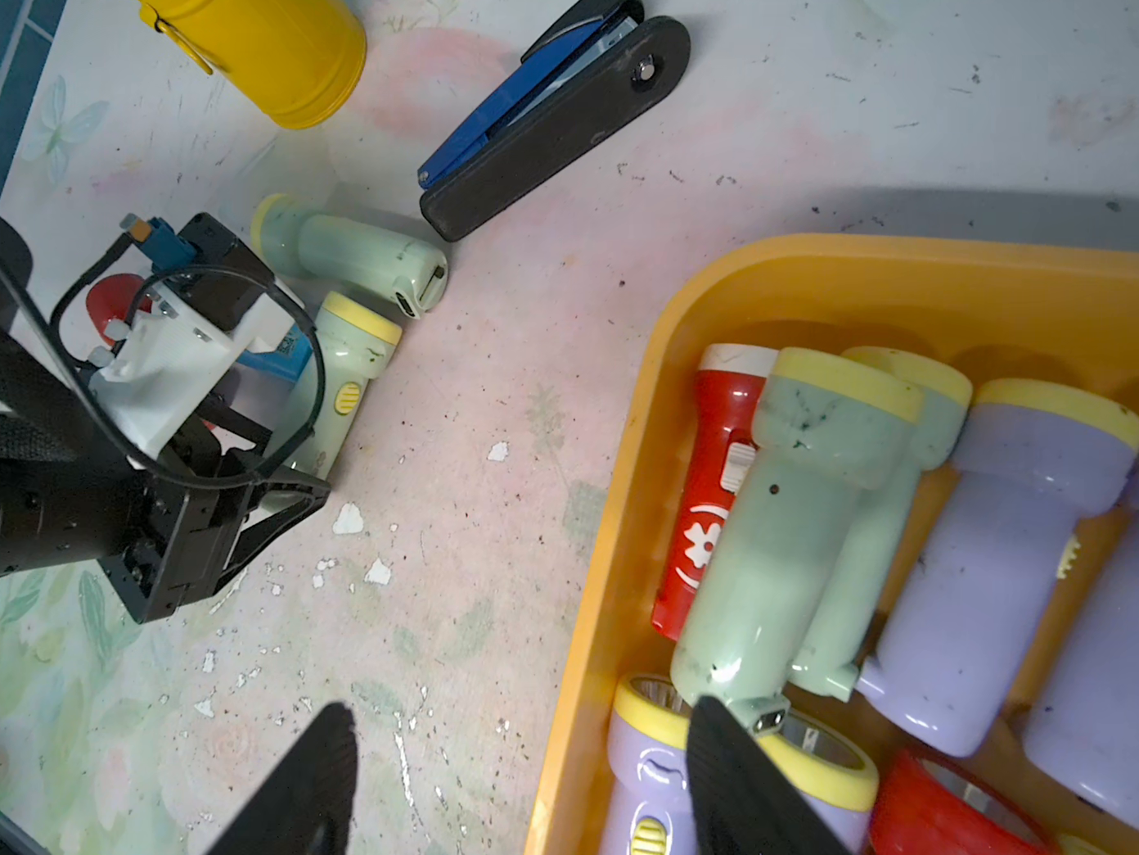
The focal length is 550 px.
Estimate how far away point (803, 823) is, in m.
0.07
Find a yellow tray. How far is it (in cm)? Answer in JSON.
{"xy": [932, 291], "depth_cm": 19.7}
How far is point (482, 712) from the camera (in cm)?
28.0
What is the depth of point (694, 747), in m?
0.10
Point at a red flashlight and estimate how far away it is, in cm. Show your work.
Location: (948, 830)
Endpoints: (872, 814), (1026, 814)
Size in the image = 1026 - 872 = 154 px
Actual size ~ 5.2 cm
Distance from the camera = focal length * actual size / size in the image = 550 * 5.2 / 154 = 18.6 cm
